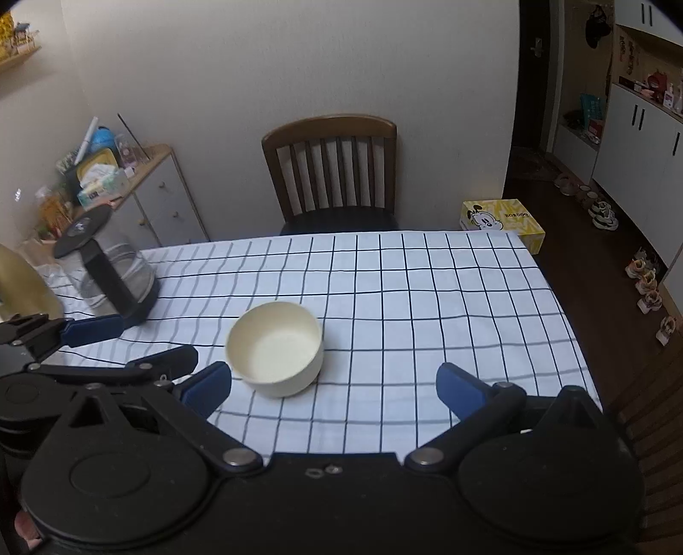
Please report the distance between the lens and the surface at (206,136).
Answer: It's about 100.6 centimetres away.
Does the camera see the surface at (584,202) from a shorter distance than the surface at (518,133)? Yes or no?
Answer: yes
Quick check: how far is the surface at (289,194) from the surface at (497,237)?
Answer: Roughly 83.2 centimetres.
Between the surface at (497,237) and the surface at (437,356), which is at greater depth?
Answer: Probably the surface at (497,237).
